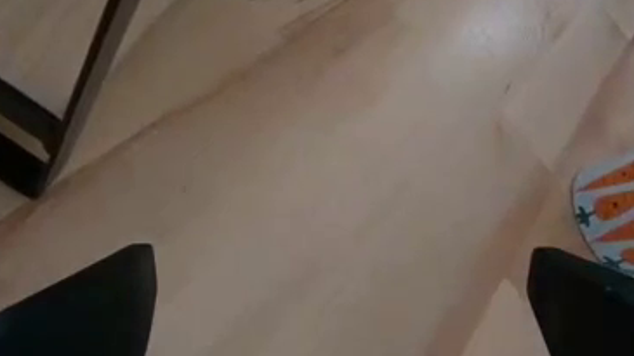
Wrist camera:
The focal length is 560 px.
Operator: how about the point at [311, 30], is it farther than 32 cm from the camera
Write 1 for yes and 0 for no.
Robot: 0
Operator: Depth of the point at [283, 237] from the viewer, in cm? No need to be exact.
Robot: The camera is 19 cm from the point at [283, 237].
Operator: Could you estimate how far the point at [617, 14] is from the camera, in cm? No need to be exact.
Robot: Looks like 43 cm.
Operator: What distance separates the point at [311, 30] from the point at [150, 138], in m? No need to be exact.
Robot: Approximately 0.09 m.
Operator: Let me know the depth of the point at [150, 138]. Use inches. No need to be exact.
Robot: Depth: 7 in.
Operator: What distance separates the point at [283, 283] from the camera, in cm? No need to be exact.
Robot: The camera is 19 cm from the point at [283, 283].
